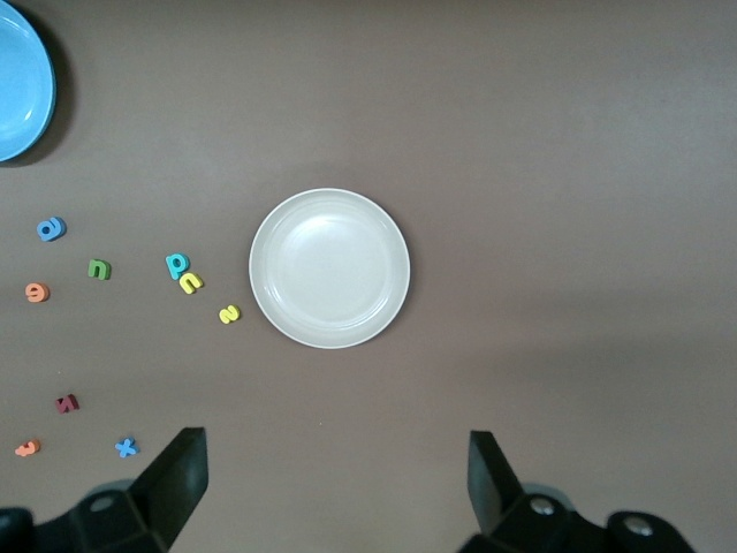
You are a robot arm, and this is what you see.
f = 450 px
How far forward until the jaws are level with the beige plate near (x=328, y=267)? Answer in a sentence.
The forward distance from the fingertips along the tool axis to the beige plate near (x=328, y=267) is 0.410 metres.

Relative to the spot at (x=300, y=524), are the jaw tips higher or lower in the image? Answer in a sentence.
In the image, the jaw tips appear higher than the spot at (x=300, y=524).

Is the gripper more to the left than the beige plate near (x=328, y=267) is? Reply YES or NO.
NO.

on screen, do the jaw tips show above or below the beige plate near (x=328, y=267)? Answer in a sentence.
The jaw tips appear below the beige plate near (x=328, y=267) in the 2D image.

